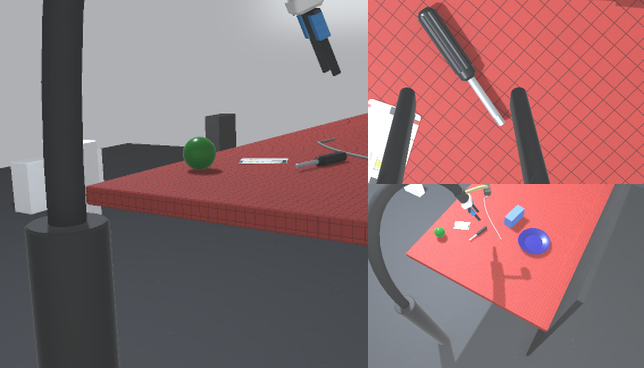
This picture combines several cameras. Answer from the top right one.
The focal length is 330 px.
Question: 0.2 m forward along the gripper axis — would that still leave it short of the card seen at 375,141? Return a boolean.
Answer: false

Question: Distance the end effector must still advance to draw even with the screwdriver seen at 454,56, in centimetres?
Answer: around 12.6 cm

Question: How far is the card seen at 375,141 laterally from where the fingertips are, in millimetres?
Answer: 87 mm left

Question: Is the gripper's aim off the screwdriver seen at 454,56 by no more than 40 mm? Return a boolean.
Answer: false

